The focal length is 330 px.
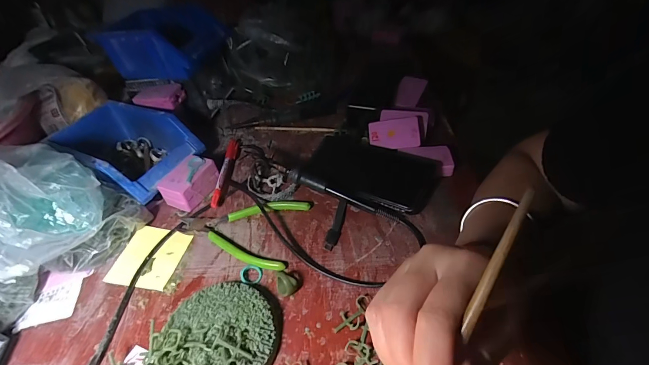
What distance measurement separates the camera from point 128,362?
0.30m

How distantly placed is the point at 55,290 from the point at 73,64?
0.44 metres

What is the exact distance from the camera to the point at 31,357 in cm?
31.5

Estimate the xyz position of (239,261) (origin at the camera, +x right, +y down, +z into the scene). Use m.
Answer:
(-0.095, 0.089, 0.369)

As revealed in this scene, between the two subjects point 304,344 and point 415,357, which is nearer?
point 415,357

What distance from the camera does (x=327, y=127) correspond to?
1.777 feet

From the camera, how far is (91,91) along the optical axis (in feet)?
1.72

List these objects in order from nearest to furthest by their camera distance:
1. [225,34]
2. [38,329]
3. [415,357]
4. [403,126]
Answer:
[415,357]
[38,329]
[403,126]
[225,34]

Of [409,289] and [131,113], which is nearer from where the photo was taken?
[409,289]

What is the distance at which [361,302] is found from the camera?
321 millimetres

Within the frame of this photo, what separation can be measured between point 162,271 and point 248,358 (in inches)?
6.28

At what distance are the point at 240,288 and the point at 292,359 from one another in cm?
8.2

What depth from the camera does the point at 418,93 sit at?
0.58m

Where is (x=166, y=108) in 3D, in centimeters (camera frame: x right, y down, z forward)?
(-24.6, -11.5, 51.4)

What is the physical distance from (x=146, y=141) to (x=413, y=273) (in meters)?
0.49

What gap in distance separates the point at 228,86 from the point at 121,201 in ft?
1.05

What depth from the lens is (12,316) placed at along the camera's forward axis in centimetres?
33.3

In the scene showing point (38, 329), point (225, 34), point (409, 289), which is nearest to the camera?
point (409, 289)

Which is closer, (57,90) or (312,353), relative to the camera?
(312,353)

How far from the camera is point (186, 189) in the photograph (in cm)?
41.6

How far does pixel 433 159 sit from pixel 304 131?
21.5 centimetres

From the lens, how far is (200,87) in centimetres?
55.3

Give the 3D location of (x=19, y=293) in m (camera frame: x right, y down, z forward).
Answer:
(-0.315, 0.115, 0.341)
